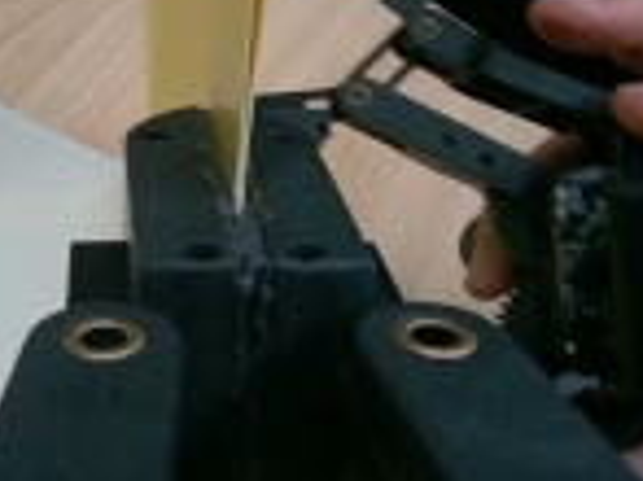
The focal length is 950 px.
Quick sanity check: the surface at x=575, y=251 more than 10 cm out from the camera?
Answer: yep
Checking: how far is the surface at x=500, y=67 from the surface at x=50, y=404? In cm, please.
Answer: 18
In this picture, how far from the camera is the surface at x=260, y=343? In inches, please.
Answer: 3
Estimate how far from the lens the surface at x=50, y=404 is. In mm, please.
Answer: 67
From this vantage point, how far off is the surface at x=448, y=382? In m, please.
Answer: 0.07
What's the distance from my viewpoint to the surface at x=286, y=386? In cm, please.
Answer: 9
